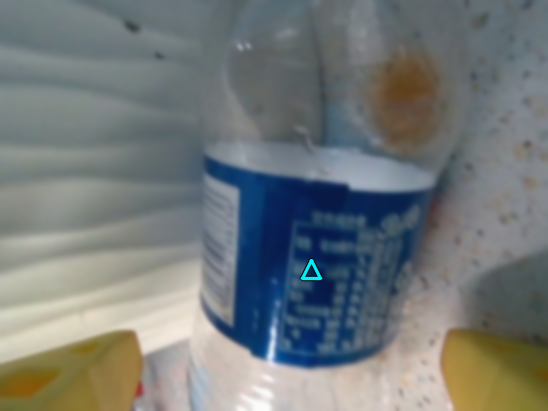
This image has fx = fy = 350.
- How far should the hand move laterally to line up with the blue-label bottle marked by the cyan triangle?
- Right 0.4 centimetres
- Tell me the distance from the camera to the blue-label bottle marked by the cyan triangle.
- 6.9 centimetres
